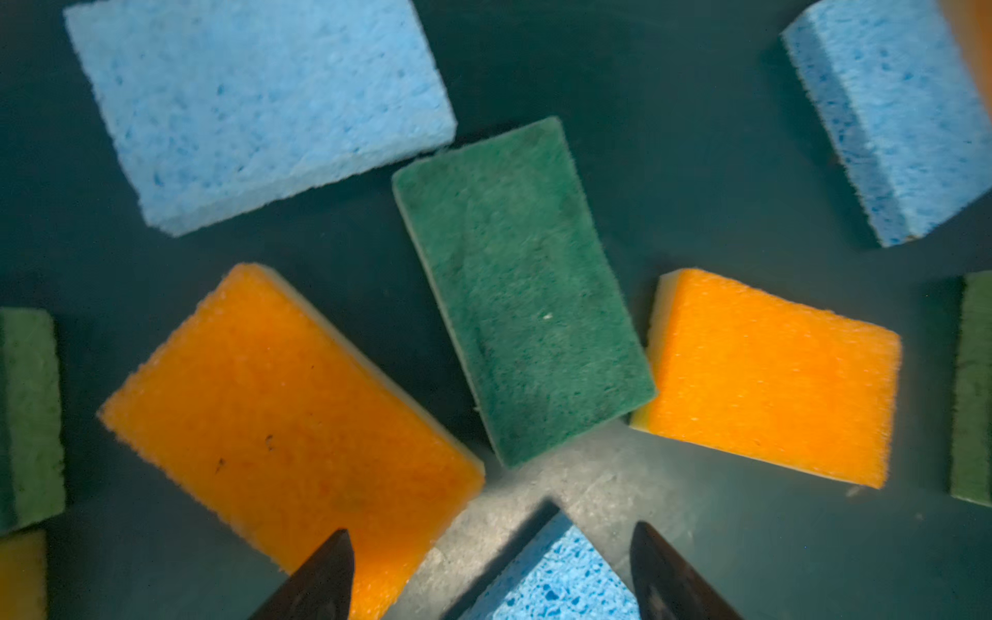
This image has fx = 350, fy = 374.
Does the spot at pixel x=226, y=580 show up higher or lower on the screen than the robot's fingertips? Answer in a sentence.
In the picture, the spot at pixel x=226, y=580 appears lower than the robot's fingertips.
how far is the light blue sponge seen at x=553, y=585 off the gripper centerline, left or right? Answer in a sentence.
It comes to 2.5 cm to the right.
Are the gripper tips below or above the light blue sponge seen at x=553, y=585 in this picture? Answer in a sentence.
In the picture, the gripper tips are above the light blue sponge seen at x=553, y=585.
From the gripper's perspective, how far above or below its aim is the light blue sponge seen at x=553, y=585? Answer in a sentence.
Go 6.0 cm down.
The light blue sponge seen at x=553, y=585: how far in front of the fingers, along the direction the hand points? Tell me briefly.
Around 1.8 cm to go.
